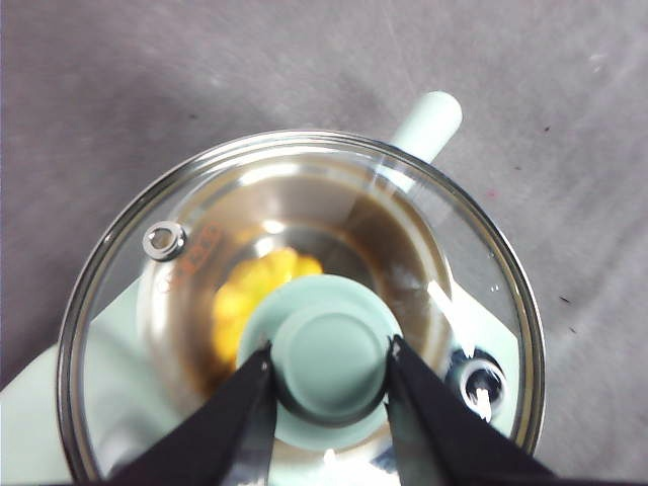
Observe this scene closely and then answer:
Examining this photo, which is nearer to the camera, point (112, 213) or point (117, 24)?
point (112, 213)

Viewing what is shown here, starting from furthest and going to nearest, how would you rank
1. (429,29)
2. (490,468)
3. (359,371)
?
(429,29), (359,371), (490,468)

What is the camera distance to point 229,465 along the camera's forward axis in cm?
7.2

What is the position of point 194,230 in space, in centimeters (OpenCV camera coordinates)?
(-4.4, -0.4, 14.9)

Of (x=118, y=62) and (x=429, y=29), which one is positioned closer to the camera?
(x=118, y=62)

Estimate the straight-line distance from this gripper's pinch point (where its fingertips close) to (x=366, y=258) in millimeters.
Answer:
47

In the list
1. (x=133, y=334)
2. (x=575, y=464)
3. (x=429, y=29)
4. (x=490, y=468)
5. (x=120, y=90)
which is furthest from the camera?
(x=429, y=29)

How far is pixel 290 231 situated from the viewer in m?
0.16

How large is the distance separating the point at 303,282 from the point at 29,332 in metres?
0.31

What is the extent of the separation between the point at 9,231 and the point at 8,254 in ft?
0.06

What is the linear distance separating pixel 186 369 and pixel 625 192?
17.19 inches

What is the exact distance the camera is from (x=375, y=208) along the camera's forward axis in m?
0.16

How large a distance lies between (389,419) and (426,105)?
238mm

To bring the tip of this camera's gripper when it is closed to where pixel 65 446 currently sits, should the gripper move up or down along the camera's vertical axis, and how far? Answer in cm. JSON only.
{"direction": "down", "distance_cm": 3.1}

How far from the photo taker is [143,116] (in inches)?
15.35

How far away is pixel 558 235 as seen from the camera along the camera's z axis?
0.41 metres

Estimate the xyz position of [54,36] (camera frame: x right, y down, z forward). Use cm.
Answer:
(-24.0, -17.9, 39.8)

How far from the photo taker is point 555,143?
17.11 inches

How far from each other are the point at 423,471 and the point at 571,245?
0.39m

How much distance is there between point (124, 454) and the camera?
0.465ft

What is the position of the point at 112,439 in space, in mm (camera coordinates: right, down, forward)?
(-67, 60, 142)

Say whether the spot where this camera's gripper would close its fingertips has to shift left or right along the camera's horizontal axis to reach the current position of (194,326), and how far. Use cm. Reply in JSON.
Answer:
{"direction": "left", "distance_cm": 4.5}

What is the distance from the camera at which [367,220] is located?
16.1 cm

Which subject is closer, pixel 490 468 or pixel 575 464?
pixel 490 468

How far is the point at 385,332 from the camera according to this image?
0.12 meters

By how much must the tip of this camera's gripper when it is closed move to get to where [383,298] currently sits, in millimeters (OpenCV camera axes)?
(17, -10, 39)

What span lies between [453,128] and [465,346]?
0.579 ft
